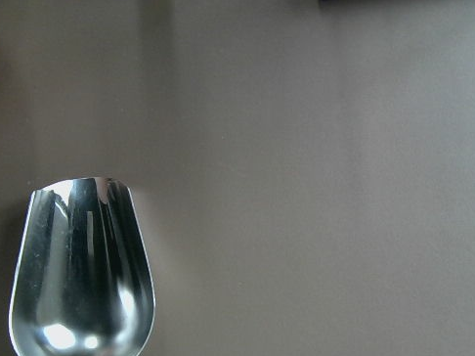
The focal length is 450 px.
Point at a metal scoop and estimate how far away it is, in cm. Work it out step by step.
Pixel: (82, 301)
Endpoints: (10, 310), (149, 331)
Apparent size = √((149 - 10)² + (331 - 310)²) = 141 px
Physical size ≈ 9.6 cm
Depth = focal length · physical size / apparent size = 450 · 9.6 / 141 = 30.6 cm
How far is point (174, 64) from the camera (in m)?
0.356
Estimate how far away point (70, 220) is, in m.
0.331
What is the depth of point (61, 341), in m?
0.318
